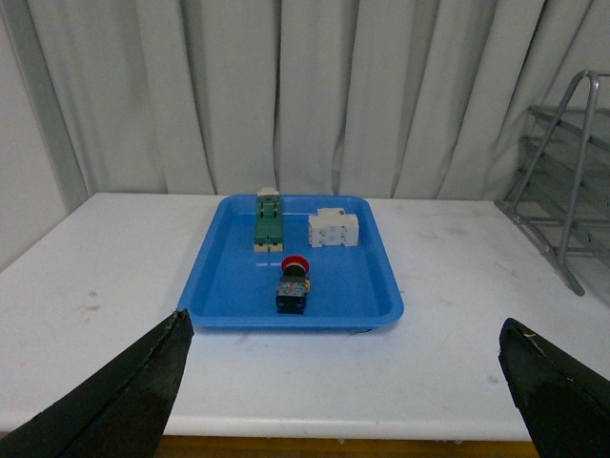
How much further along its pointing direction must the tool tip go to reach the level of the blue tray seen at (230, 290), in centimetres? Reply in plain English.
Looks like 33.0 centimetres.
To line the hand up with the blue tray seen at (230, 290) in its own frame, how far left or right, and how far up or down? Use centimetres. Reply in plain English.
It's 10.9 centimetres left and 25.3 centimetres down.
